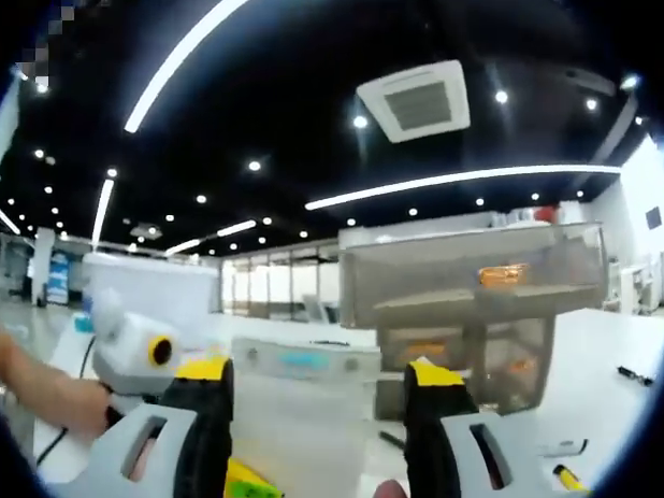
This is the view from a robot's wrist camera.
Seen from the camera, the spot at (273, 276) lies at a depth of 6.040 m.
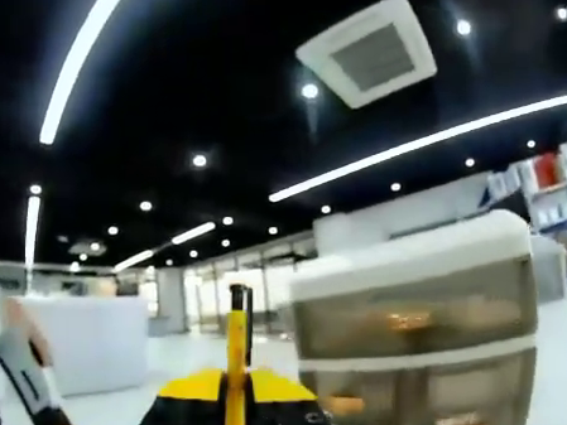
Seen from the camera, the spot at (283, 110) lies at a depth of 2.578 m.
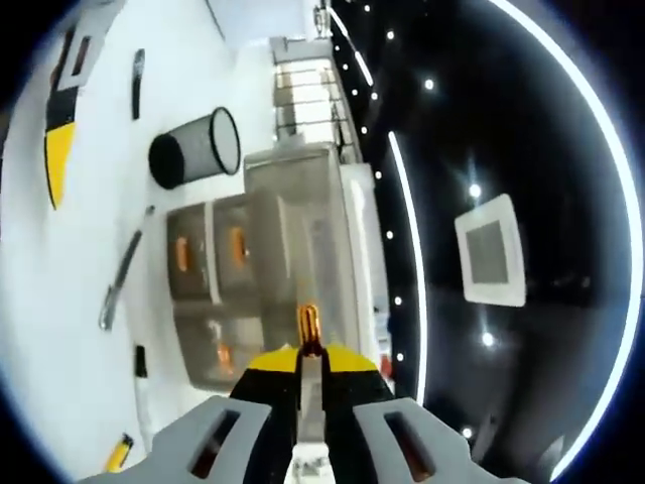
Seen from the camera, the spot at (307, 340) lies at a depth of 0.119 m.
